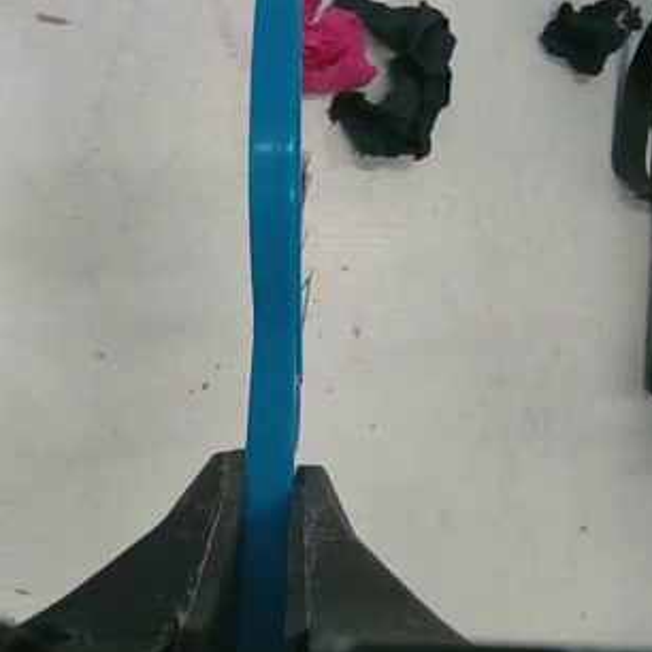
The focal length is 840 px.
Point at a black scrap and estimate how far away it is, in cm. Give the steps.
Position in the image: (393, 126)
Endpoints: (388, 157), (394, 7)
Apparent size = √((394 - 388)² + (157 - 7)²) = 150 px
Actual size ≈ 7.1 cm
Distance from the camera = focal length × actual size / apparent size = 840 × 7.1 / 150 = 39.8 cm
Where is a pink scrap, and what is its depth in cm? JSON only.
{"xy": [339, 64], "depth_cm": 37.0}
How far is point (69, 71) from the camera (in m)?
0.33
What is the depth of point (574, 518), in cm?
47.3
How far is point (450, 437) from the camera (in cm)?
42.8
